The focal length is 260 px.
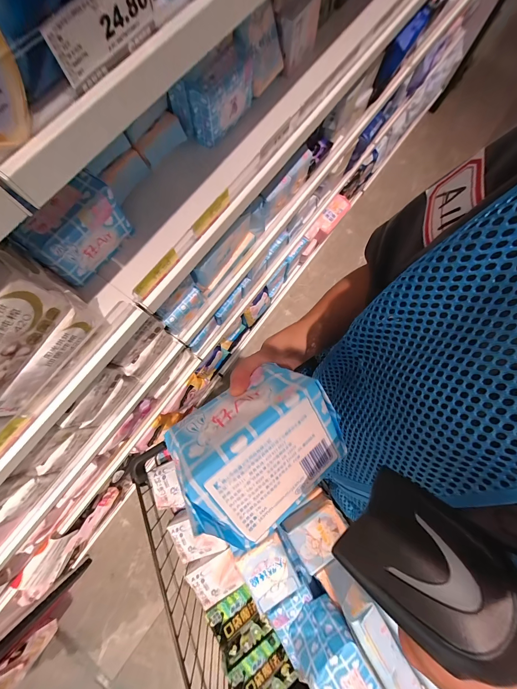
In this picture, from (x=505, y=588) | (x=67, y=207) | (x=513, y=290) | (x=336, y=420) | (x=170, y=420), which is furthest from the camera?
(x=170, y=420)

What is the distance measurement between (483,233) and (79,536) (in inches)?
48.18

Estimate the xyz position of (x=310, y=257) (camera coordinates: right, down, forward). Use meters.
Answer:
(0.253, -0.427, 1.297)

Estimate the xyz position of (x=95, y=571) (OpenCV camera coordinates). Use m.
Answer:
(-0.720, 1.007, 1.173)

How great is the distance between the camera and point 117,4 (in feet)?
0.608

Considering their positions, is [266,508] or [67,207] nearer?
[266,508]

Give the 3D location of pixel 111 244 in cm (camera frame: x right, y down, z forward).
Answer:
(-23.5, -15.9, 42.2)

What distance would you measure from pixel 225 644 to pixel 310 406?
25.17 inches

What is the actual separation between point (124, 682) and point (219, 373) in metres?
1.362

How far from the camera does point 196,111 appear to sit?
1.439 ft

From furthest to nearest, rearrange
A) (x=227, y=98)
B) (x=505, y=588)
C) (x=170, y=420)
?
(x=170, y=420)
(x=227, y=98)
(x=505, y=588)

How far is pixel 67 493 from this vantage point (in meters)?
0.675

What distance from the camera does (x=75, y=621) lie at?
3.737ft

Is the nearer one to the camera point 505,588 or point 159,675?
point 505,588

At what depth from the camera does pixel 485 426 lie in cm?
16.5

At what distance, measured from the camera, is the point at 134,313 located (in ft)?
1.385

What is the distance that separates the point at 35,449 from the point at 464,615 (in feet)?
1.940

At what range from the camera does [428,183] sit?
1.950 meters

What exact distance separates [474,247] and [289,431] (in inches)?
7.04

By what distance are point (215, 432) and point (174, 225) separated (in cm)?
42.5

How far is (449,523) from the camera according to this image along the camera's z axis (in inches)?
5.99

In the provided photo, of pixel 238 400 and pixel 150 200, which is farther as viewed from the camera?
pixel 150 200

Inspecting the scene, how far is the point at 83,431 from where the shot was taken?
0.553 metres
